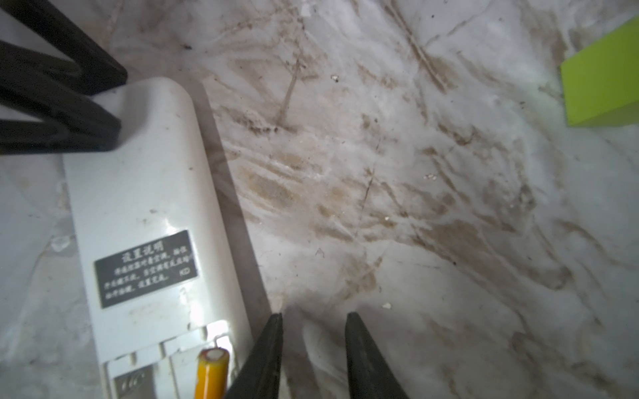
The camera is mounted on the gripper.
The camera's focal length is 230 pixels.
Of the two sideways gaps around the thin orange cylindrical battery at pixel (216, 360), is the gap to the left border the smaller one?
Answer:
Yes
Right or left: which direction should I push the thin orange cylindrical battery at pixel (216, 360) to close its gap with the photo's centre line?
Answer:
Right
